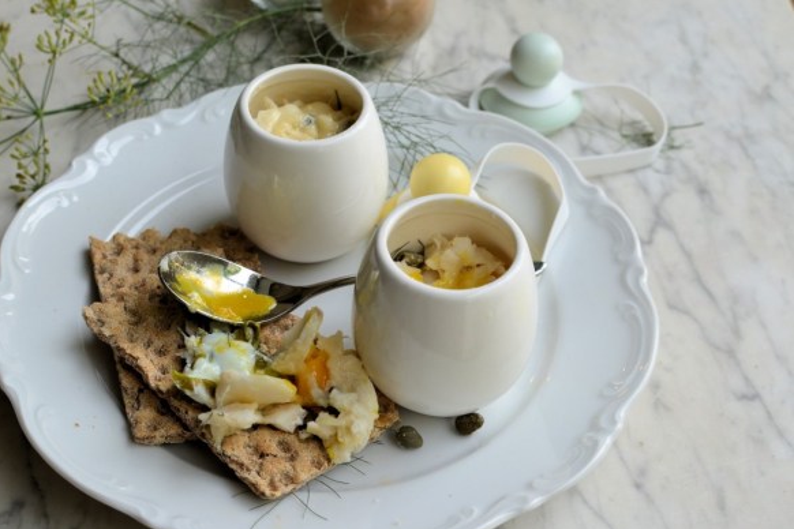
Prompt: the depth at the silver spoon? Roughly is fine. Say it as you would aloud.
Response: twenty-six inches

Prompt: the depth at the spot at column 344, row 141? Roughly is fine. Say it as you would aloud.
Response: twenty-five inches

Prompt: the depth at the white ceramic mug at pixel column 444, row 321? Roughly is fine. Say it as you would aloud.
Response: twenty-three inches

